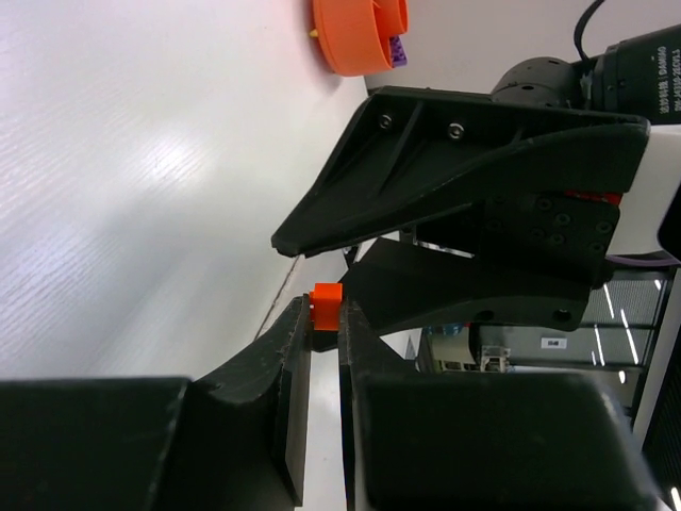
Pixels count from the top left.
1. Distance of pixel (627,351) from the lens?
Approximately 470.6cm.
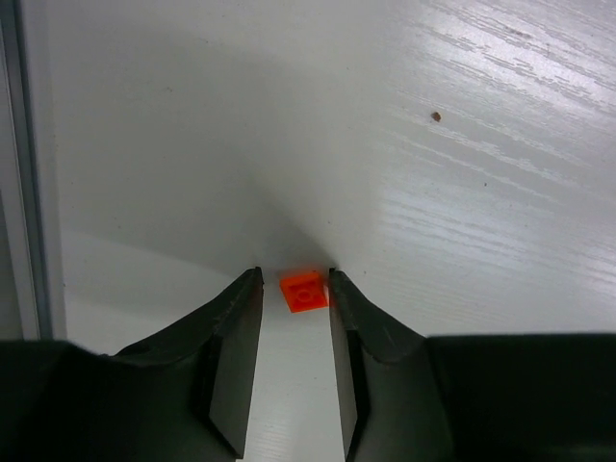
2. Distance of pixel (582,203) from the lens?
Approximately 12.8cm.
